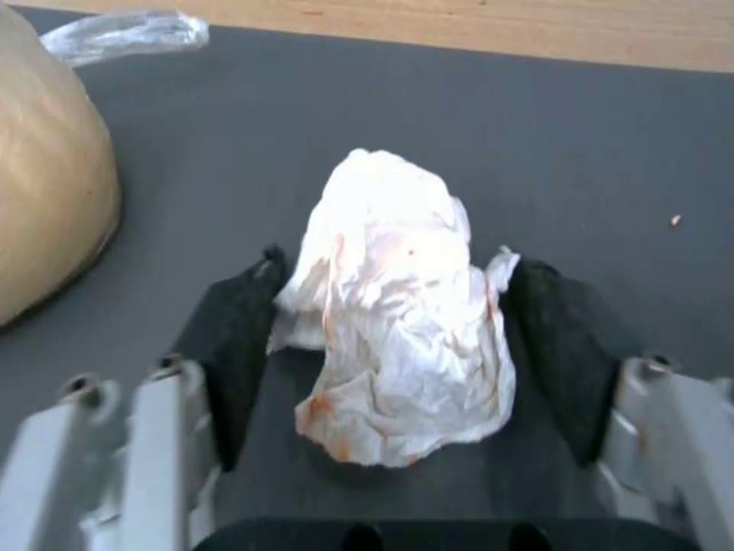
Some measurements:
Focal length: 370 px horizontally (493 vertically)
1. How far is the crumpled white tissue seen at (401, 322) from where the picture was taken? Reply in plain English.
The crumpled white tissue seen at (401, 322) lies at roughly 8.7 cm from the camera.
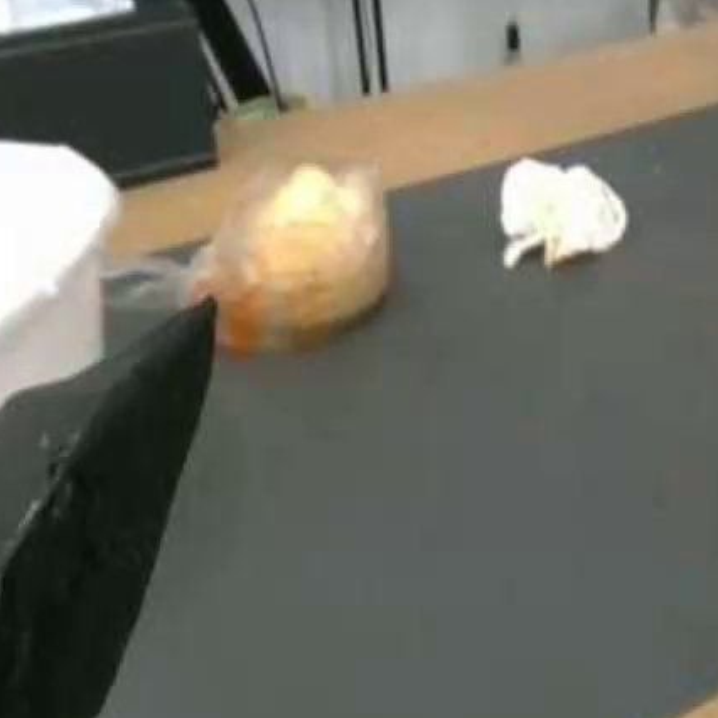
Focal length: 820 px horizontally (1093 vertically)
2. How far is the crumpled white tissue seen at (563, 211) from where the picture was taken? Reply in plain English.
The crumpled white tissue seen at (563, 211) lies at roughly 44.3 cm from the camera.
